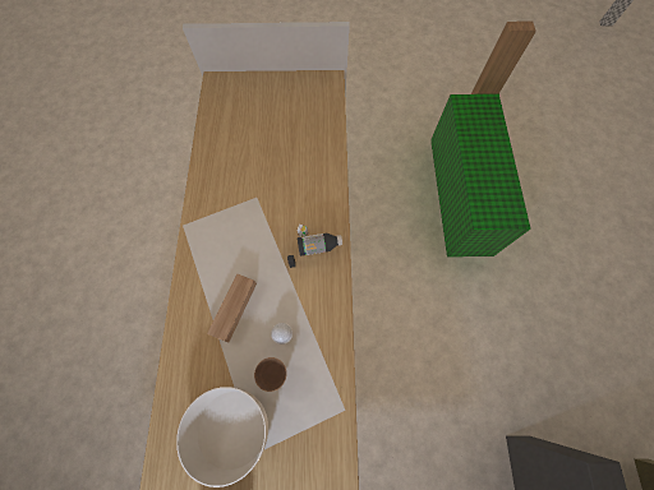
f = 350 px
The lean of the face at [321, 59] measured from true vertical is 0 deg.
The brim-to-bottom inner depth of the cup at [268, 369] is 2.4 in.
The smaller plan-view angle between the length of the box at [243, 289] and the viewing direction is 22 deg.
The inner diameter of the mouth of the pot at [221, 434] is 7.7 in.
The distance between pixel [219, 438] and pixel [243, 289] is 14.7 in.
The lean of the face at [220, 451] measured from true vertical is 90 deg.
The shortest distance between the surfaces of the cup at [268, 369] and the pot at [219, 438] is 0.9 in.
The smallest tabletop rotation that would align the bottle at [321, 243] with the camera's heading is 81 deg.
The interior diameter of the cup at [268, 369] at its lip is 3.0 in.
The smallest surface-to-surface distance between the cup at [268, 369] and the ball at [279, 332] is 1.6 in.
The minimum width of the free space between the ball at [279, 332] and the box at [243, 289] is 4.0 in.
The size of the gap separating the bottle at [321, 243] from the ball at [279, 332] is 7.7 in.
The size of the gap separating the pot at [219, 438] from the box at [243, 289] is 4.5 in.
